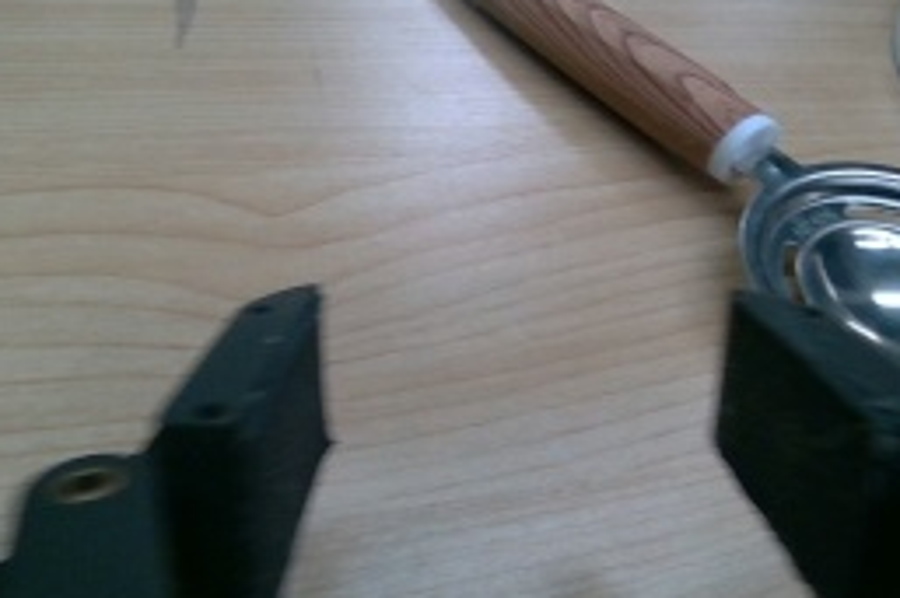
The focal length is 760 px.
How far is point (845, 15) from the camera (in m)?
0.245
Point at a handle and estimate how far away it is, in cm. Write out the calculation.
Pixel: (667, 96)
Opposite edges: (577, 80), (621, 17)
Span in pixels = √((621 - 577)² + (80 - 17)²) = 77 px
True span ≈ 1.9 cm
Distance from the camera = focal length × true span / span in pixels = 760 × 1.9 / 77 = 18.8 cm
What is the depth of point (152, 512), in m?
0.063
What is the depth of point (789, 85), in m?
0.217
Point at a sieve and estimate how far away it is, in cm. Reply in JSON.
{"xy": [877, 246], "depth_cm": 16.2}
